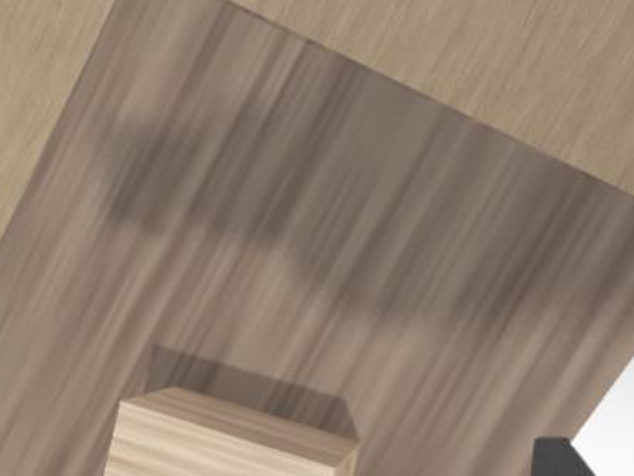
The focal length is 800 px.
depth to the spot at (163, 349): 26 centimetres
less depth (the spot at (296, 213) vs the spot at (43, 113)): the spot at (296, 213)
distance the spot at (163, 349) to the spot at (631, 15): 92 centimetres
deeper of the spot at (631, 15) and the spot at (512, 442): the spot at (631, 15)
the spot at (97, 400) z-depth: 27 centimetres
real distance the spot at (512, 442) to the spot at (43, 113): 109 centimetres
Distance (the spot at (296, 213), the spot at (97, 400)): 9 centimetres
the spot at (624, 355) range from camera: 23 centimetres
